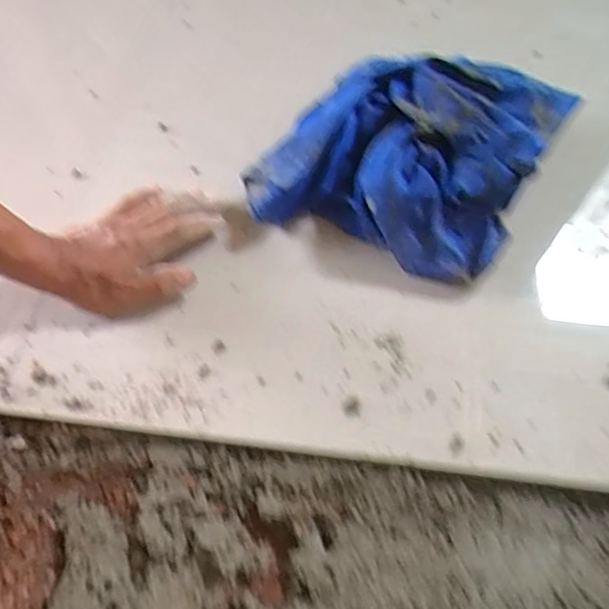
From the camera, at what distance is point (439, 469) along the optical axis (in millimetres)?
383

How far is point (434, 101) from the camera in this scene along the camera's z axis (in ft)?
1.477

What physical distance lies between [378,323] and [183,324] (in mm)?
161

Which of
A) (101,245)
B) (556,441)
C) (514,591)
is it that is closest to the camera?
(514,591)

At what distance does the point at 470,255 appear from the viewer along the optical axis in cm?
44.4

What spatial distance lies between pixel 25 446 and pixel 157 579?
0.145 metres

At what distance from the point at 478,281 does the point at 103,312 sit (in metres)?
0.312

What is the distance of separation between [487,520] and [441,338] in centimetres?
13.8

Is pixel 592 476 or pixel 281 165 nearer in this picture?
pixel 592 476

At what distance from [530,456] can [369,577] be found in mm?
144

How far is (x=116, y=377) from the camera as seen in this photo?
41.2 cm

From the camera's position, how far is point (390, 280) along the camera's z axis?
1.518 ft

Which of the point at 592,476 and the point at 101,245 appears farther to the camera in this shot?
the point at 101,245

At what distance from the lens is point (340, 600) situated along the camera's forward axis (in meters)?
0.355

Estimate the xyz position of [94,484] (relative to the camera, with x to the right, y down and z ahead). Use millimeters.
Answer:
(-160, 137, 406)

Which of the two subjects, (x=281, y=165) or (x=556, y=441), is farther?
(x=281, y=165)

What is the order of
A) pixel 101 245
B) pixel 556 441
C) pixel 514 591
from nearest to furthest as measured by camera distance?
pixel 514 591
pixel 556 441
pixel 101 245

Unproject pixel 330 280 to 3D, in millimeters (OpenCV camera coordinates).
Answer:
(23, -21, 466)

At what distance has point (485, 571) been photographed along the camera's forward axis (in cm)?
35.7

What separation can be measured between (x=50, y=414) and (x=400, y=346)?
0.274m

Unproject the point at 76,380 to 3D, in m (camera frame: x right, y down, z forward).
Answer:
(-0.177, 0.059, 0.411)

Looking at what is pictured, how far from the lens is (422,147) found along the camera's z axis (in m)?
0.441

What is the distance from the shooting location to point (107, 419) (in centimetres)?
39.9
